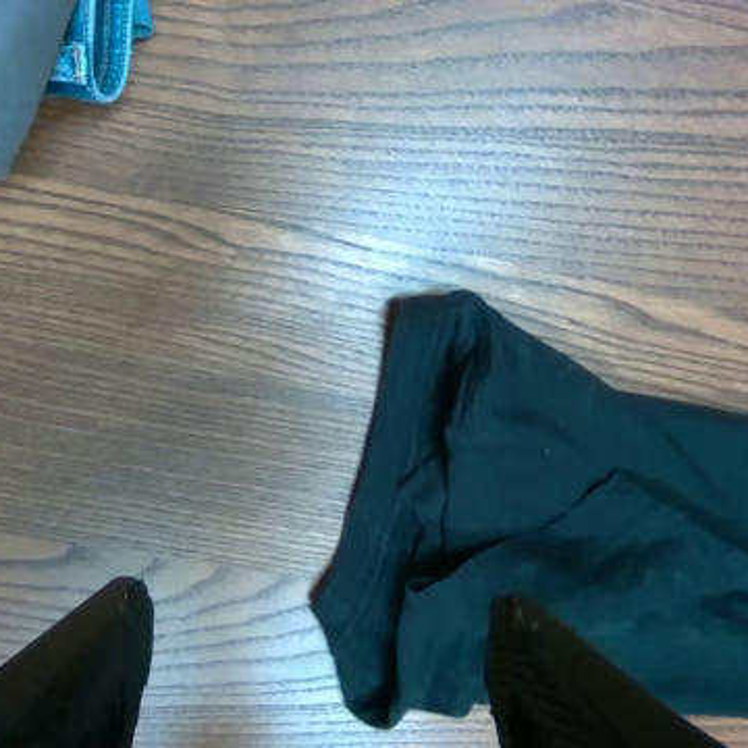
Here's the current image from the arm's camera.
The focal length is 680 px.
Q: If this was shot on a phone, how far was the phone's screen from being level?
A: 12°.
